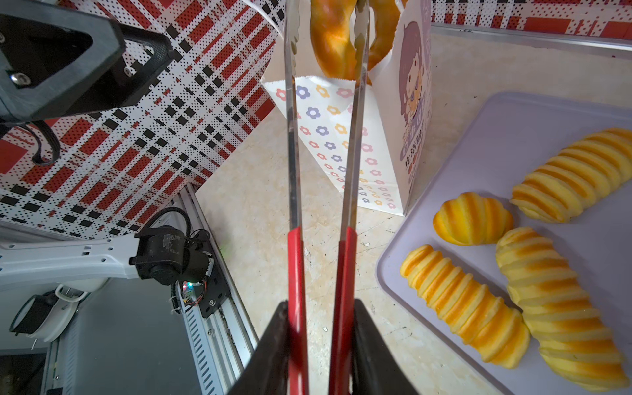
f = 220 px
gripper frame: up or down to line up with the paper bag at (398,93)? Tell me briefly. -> Move up.
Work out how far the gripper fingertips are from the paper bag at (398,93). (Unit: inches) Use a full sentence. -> The distance from the fingertips to the paper bag at (398,93) is 7.5 in.
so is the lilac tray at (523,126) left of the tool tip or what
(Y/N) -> N
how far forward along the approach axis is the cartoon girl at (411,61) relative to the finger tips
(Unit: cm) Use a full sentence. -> The forward distance from the fingertips along the tool axis to the cartoon girl at (411,61) is 18.3 cm.
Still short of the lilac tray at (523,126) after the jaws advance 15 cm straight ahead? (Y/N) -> Y
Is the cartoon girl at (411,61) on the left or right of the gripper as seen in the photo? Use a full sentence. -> Horizontally, the cartoon girl at (411,61) is offset from the gripper to the right.
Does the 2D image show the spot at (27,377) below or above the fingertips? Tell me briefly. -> In the 2D image, the spot at (27,377) is below the fingertips.
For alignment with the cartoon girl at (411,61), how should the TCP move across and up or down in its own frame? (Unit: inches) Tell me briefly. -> You'd move 3.6 in to the right and 3.8 in up.
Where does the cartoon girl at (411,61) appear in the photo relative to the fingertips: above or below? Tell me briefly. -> The cartoon girl at (411,61) appears above the fingertips in the photo.
